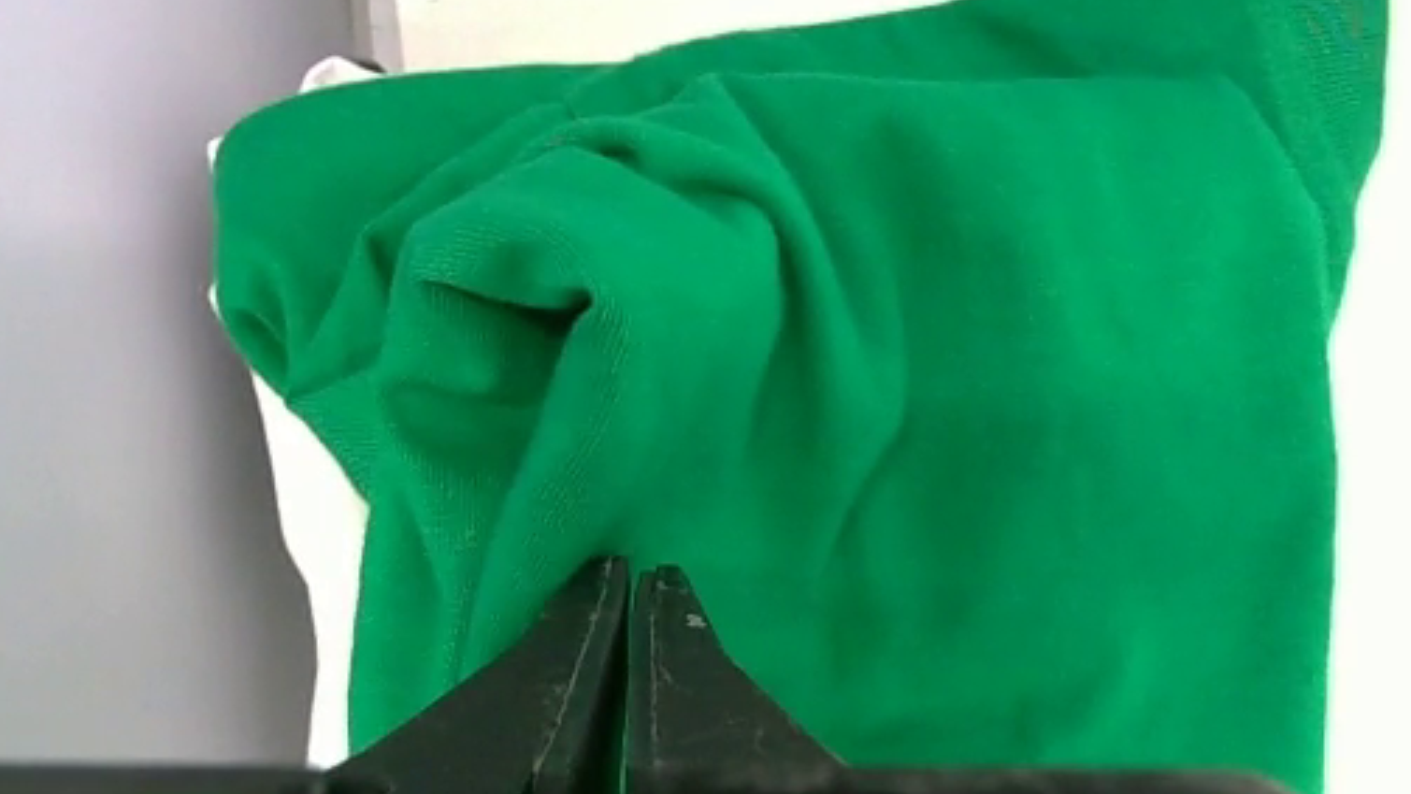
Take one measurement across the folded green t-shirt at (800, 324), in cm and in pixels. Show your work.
Real size ~ 17.9 cm
Endpoints: (217, 287), (1328, 359)
Size in pixels = sqrt((1328 - 217)**2 + (359 - 287)**2) = 1113 px
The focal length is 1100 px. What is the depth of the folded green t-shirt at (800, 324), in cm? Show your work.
Distance = focal length * real size / size in pixels = 1100 * 17.9 / 1113 = 17.7 cm
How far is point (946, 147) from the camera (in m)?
0.17
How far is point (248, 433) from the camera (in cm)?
25.8
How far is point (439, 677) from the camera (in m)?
0.15
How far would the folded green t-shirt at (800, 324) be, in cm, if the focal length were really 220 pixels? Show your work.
Distance = focal length * real size / size in pixels = 220 * 17.9 / 1113 = 3.5 cm
